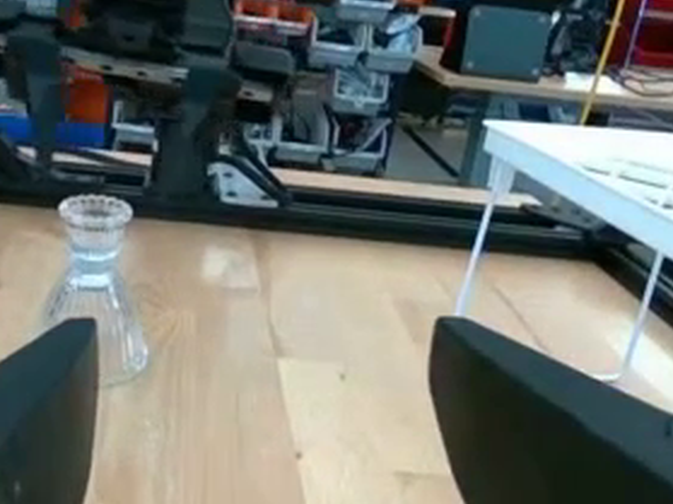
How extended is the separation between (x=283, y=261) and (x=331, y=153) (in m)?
1.747

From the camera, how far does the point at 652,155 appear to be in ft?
1.457

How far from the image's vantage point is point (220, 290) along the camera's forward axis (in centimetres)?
54.6

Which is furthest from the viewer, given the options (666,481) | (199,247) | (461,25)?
(461,25)

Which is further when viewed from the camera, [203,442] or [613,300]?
[613,300]

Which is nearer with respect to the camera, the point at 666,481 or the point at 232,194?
the point at 666,481

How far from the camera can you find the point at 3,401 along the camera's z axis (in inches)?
2.91

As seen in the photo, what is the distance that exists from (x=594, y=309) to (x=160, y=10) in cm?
40.2

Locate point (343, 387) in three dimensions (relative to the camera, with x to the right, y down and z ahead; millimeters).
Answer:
(2, 77, 460)

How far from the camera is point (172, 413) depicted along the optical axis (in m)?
0.399

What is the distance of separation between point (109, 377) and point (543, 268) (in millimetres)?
413

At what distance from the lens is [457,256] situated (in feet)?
2.278

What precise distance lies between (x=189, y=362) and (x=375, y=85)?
1.929 m

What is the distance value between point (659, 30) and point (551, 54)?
290.5 cm

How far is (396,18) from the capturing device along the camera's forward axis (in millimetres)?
2242

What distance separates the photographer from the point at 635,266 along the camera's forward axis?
2.318ft

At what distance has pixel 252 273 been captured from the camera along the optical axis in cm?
58.3

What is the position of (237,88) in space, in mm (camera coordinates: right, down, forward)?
(-56, -91, 429)

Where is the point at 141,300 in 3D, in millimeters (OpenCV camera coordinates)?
(-131, 32, 508)

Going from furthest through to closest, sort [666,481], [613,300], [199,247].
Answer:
[613,300]
[199,247]
[666,481]

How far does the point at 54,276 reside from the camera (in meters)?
0.516

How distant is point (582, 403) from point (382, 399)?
37.7 centimetres
